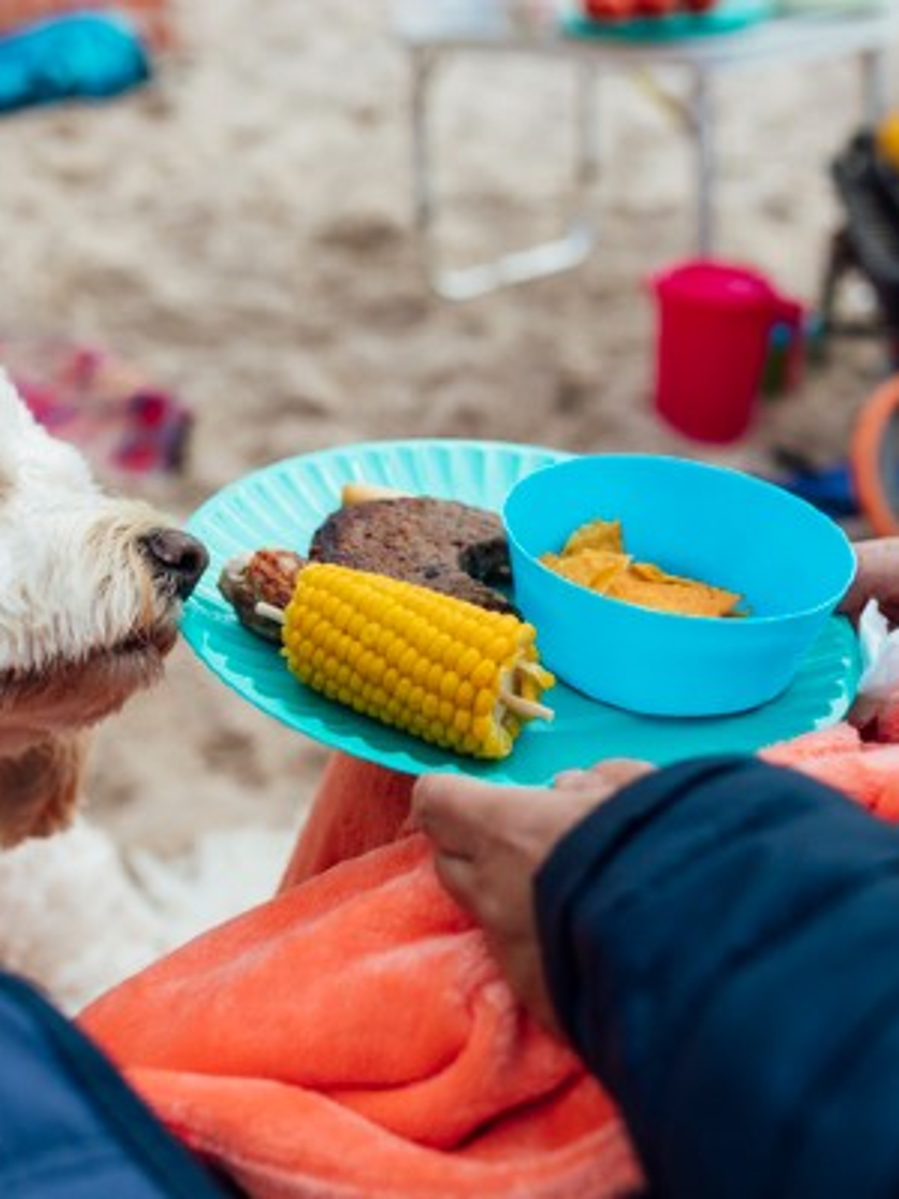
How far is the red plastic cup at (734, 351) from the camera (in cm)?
296.7
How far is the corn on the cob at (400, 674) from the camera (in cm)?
109.0
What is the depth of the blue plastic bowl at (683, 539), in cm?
117.4
